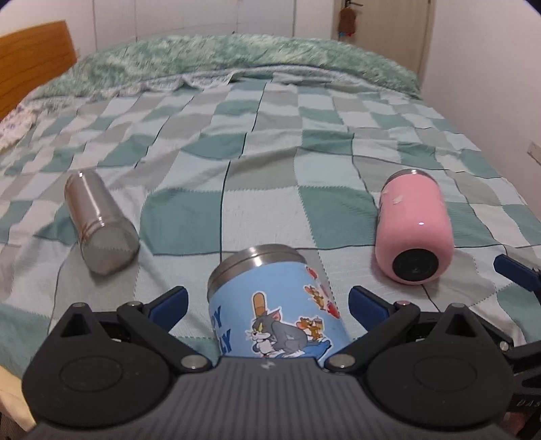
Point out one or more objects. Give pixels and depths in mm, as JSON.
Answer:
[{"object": "steel cup", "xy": [96, 225], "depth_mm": 196}, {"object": "blue cartoon cup", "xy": [276, 311], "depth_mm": 128}]

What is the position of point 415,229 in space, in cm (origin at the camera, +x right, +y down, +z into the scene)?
(12.5, 0.3, 19.2)

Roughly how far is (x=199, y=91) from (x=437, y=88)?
2085 millimetres

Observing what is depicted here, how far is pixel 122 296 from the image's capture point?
206 millimetres

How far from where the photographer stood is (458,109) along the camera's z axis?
1425mm

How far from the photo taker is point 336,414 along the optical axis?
4.2 cm

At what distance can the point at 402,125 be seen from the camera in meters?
0.547

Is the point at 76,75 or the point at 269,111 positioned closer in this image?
the point at 269,111

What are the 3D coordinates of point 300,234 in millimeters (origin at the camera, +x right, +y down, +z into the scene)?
(34, 10, 276)

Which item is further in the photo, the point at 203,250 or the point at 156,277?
the point at 203,250

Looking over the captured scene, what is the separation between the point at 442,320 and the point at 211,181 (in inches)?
12.46

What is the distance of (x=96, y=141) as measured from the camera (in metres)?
0.459

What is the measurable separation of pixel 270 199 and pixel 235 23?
6.359 feet

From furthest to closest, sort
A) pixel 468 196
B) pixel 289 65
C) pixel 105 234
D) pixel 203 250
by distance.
pixel 289 65 > pixel 468 196 > pixel 203 250 > pixel 105 234

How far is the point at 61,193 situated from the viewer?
320 mm

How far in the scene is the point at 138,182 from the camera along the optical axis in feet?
1.069

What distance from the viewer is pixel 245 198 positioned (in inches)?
12.49

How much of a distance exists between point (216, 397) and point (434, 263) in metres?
0.219
